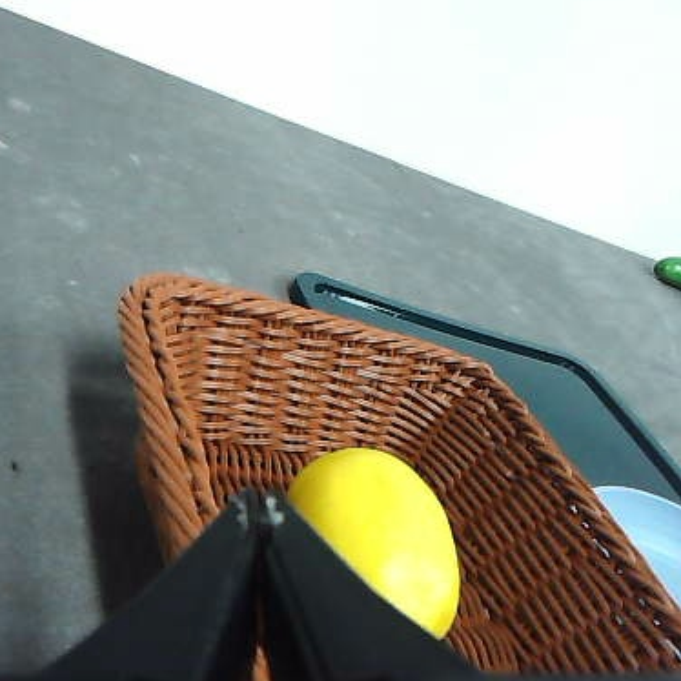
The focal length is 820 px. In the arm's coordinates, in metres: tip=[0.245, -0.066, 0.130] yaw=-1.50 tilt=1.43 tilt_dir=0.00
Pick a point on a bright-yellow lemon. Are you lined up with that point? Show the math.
Bright-yellow lemon: pixel (383, 534)
Spot straight below the gripper: below the picture
Gap right in the picture ≈ 0.069 m
Gap up in the picture ≈ 0.089 m
Picture right, in the arm's axes = (cos(yaw), sin(yaw)) = (cos(-1.50), sin(-1.50)) = (0.071, -0.997)
Picture up, in the arm's axes = (-sin(yaw), cos(yaw)) = (0.997, 0.071)
Move = gap right · picture right + gap up · picture up = 0.069 · (0.071, -0.997) + 0.089 · (0.997, 0.071) = (0.094, -0.062) m
Target = tip + move = (0.245, -0.066) + (0.094, -0.062) = (0.339, -0.128) m
Length of the move = √(0.094² + (-0.062)²) = 0.113 m
Lined up (within 0.02 m)? 0.113 ≥ 0.02, so no
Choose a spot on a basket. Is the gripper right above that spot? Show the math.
Basket: pixel (264, 370)
Spot straight below the gripper: below the picture
Gap right in the picture ≈ 0.040 m
Gap up in the picture ≈ 0.192 m
Picture right, in the arm's axes = (cos(yaw), sin(yaw)) = (cos(-1.50), sin(-1.50)) = (0.071, -0.997)
Picture up, in the arm's axes = (-sin(yaw), cos(yaw)) = (0.997, 0.071)
Move = gap right · picture right + gap up · picture up = 0.040 · (0.071, -0.997) + 0.192 · (0.997, 0.071) = (0.194, -0.026) m
Target = tip + move = (0.245, -0.066) + (0.194, -0.026) = (0.439, -0.092) m
Length of the move = √(0.194² + (-0.026)²) = 0.196 m
Lined up (within 0.02 m)? 0.196 ≥ 0.02, so no
